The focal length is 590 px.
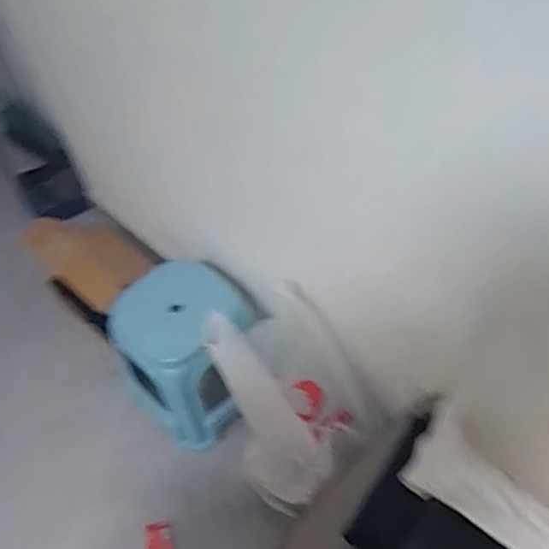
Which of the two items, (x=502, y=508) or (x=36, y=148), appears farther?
(x=36, y=148)

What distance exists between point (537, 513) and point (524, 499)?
16 mm

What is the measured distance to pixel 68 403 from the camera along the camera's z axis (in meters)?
1.590

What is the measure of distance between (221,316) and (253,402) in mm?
193

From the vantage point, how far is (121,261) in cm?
160.3

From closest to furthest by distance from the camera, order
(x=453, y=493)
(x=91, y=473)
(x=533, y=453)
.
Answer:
(x=533, y=453) → (x=453, y=493) → (x=91, y=473)

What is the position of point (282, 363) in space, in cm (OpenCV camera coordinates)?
(1.7, 18.9, 122.8)

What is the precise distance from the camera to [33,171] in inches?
83.03

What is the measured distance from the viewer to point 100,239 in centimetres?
164.4

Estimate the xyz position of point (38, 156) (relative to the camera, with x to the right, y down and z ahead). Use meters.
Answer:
(-0.780, -0.370, 2.088)

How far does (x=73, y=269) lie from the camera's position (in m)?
1.645

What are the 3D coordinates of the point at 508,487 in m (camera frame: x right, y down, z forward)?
(0.226, 0.204, 0.537)

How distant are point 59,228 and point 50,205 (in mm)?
324

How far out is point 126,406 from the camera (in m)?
1.504

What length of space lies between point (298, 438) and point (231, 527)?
12.89 inches

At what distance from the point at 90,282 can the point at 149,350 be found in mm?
405

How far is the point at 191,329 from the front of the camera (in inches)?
50.46

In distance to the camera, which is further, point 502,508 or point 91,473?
point 91,473

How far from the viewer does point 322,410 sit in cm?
116.5

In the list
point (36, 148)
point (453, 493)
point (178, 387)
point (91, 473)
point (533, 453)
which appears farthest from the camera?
point (36, 148)

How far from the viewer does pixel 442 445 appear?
1.978 ft

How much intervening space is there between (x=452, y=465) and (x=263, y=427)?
67.6 cm
